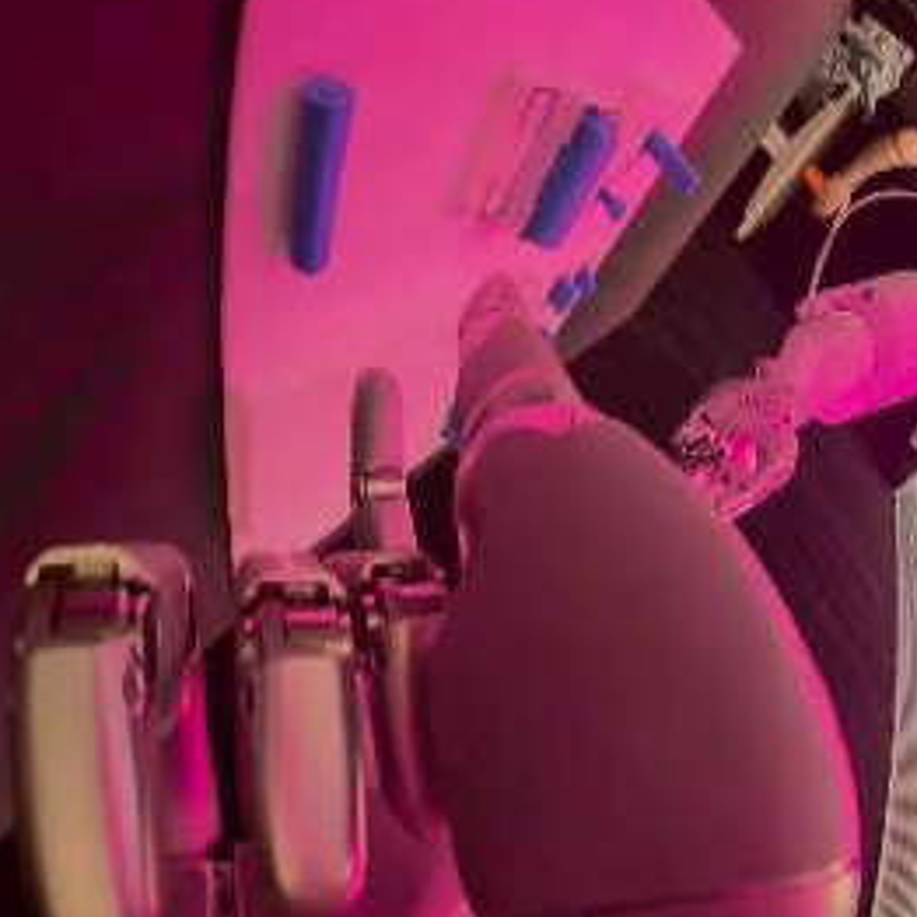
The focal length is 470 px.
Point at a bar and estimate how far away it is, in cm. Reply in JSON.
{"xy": [316, 169], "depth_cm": 11.2}
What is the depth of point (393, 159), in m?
0.153
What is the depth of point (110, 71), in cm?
6.7
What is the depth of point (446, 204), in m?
0.196
